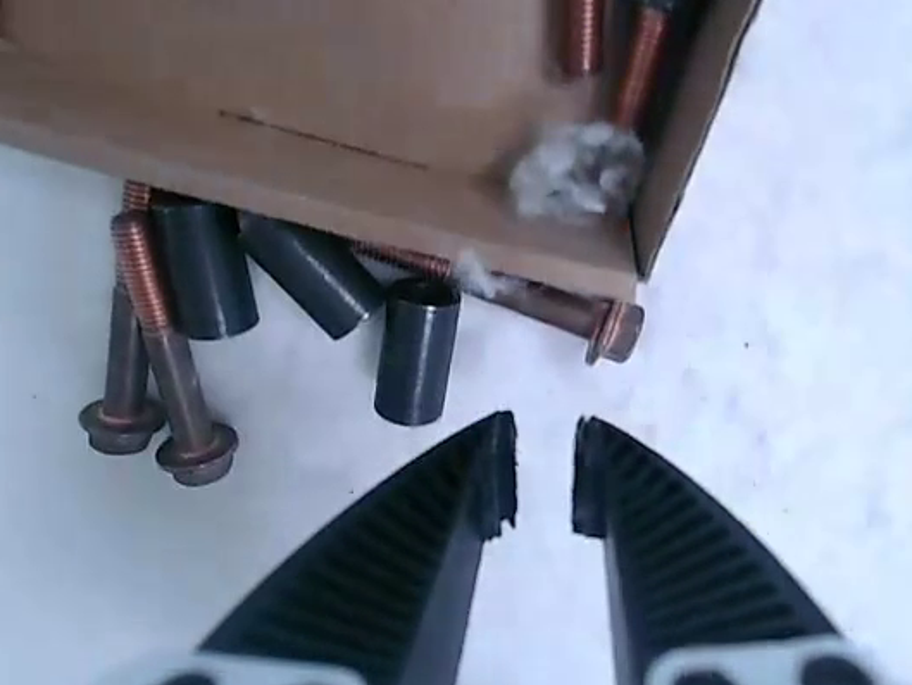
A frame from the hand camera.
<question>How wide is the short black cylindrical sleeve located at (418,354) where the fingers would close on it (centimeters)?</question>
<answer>1.6cm</answer>
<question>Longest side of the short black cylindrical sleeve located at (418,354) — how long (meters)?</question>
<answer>0.036m</answer>
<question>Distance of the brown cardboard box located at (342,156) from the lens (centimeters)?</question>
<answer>17.1cm</answer>
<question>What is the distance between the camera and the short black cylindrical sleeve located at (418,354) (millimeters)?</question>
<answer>181mm</answer>
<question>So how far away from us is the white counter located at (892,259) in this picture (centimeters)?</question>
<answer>18.9cm</answer>
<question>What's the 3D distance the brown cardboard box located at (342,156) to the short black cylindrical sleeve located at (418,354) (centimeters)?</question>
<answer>4.7cm</answer>
